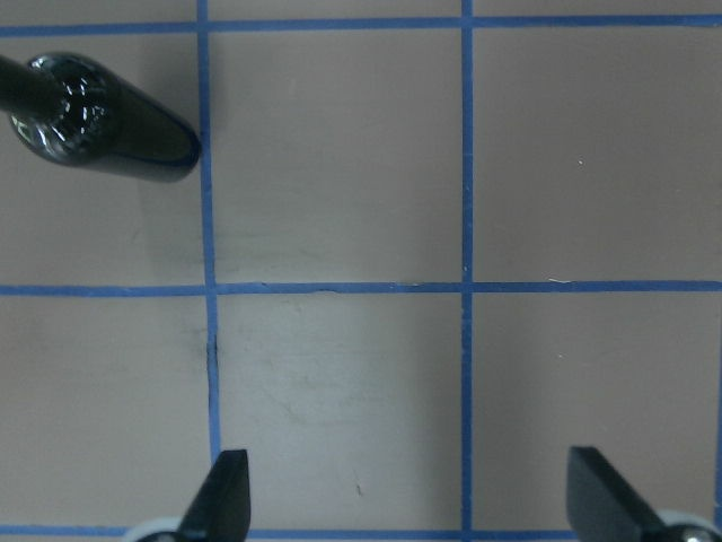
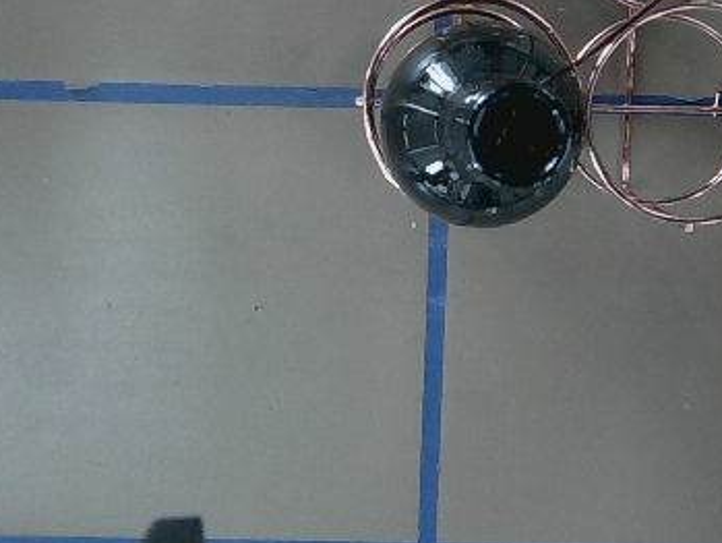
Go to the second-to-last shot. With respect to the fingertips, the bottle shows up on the left side of the frame.
